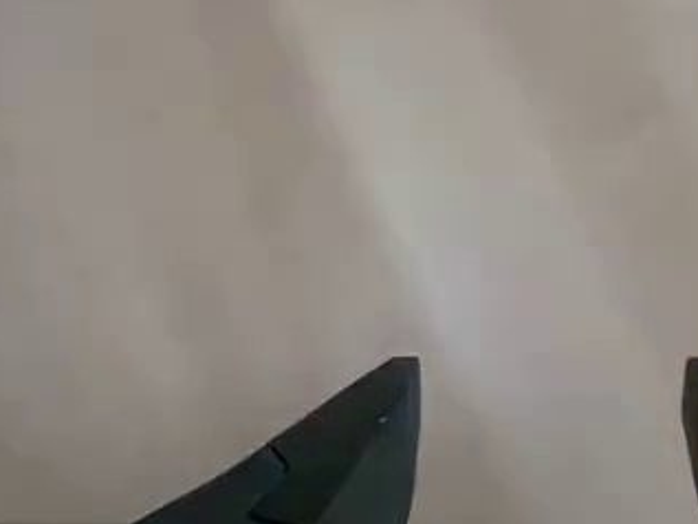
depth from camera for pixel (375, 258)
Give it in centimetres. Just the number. 16.0
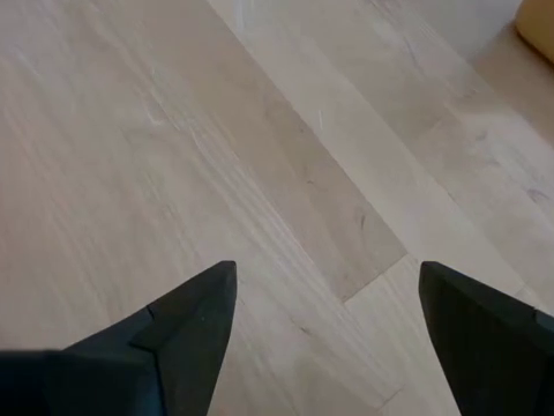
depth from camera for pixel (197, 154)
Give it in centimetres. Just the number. 20.7
